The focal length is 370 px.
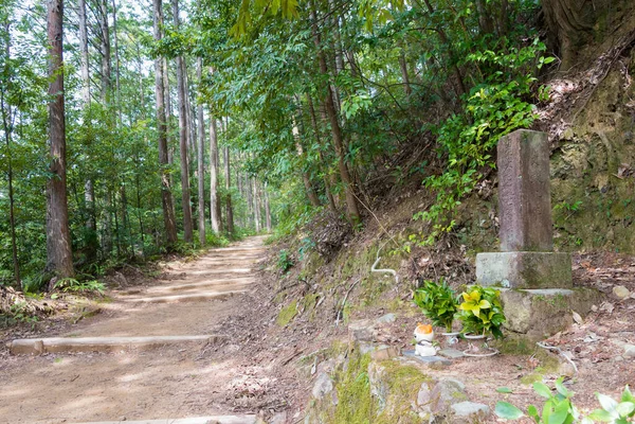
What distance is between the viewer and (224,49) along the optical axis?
17.6 feet

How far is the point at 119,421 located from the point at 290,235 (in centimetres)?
828

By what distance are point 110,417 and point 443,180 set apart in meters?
4.03

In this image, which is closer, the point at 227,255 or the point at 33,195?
the point at 33,195

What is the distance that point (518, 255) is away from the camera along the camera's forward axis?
2582 millimetres

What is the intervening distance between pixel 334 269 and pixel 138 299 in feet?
15.2

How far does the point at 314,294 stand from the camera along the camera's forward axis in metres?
5.18

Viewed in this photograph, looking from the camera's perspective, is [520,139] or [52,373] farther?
[52,373]

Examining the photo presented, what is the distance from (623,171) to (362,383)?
10.6 feet

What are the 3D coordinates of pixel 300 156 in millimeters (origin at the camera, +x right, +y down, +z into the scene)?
(-259, -825, 5426)

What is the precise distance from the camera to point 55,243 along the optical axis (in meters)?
7.37

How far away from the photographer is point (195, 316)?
6.66 metres

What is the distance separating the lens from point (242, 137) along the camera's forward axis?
248 inches

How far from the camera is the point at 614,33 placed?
3971mm

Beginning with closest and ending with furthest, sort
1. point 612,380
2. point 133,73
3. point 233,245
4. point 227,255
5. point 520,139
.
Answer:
point 612,380
point 520,139
point 227,255
point 233,245
point 133,73

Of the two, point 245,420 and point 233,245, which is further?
point 233,245

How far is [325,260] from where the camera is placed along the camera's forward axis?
18.6 ft

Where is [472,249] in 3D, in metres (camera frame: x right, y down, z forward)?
(1.64, 0.40, 3.87)

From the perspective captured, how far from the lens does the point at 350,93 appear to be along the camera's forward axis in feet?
13.5

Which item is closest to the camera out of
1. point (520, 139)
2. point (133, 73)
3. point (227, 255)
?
point (520, 139)

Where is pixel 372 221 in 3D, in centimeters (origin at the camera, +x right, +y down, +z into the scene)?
(79, 13, 532)

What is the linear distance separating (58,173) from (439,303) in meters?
7.79

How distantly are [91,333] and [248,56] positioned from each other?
4.76 m
